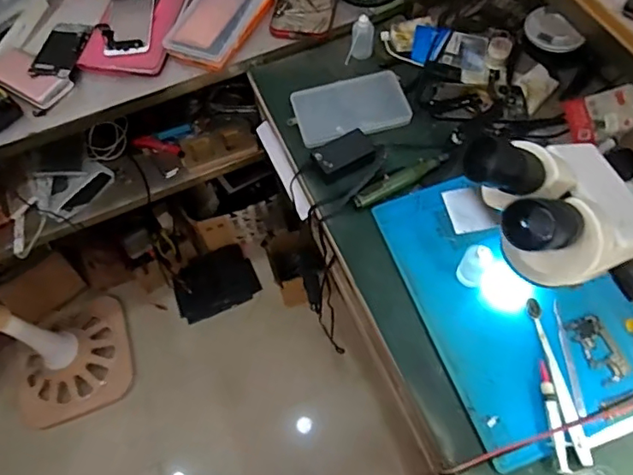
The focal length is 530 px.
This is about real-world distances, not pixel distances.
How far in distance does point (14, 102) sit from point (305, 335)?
90.2 centimetres

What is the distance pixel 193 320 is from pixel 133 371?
20.1 cm

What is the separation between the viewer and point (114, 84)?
2.745ft

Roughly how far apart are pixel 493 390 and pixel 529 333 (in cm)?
8.4

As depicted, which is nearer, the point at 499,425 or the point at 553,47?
the point at 499,425

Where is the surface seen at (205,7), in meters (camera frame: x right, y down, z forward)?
(-0.189, -0.392, 0.855)

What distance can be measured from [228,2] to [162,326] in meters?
0.927

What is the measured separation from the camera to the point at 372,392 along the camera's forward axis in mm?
1334

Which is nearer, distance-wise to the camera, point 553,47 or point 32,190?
point 553,47

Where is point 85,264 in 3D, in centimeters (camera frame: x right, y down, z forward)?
(-61.3, 6.8, 141.0)

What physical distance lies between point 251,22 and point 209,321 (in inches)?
34.89

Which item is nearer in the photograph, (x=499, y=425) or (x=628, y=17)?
(x=628, y=17)

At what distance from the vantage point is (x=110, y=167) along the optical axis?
1.077m

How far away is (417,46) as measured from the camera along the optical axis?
84.4cm

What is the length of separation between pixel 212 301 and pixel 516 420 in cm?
99.8

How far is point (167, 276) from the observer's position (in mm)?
1470

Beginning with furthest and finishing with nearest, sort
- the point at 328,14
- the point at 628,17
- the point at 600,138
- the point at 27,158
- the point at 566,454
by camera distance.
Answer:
1. the point at 27,158
2. the point at 328,14
3. the point at 600,138
4. the point at 566,454
5. the point at 628,17

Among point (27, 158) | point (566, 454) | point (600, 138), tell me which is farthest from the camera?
point (27, 158)

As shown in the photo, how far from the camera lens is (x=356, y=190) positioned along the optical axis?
760 mm

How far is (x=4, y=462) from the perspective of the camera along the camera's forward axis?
53.09 inches

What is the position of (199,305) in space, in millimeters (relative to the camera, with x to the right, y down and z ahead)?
(-324, 181, 1489)

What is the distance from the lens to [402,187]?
0.755 m

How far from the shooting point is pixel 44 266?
1357 mm
